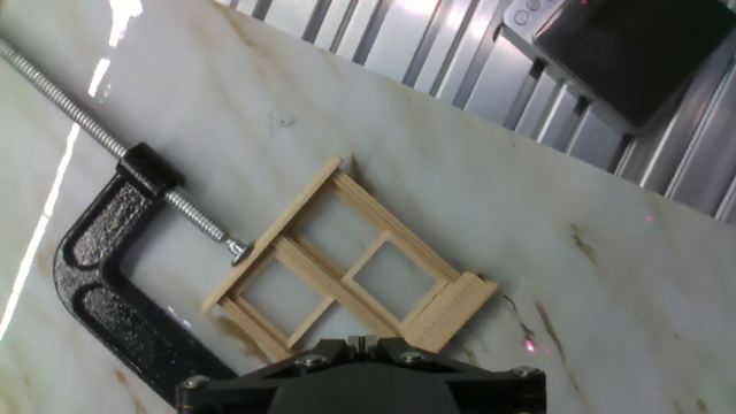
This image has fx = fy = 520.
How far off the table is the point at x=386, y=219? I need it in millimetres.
It's 15 mm up.
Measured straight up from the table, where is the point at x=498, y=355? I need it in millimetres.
It's 0 mm up.
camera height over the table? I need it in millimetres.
It's 382 mm up.
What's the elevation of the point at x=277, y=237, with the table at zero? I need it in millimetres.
Its height is 17 mm.
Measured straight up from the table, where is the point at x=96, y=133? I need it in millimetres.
Its height is 19 mm.
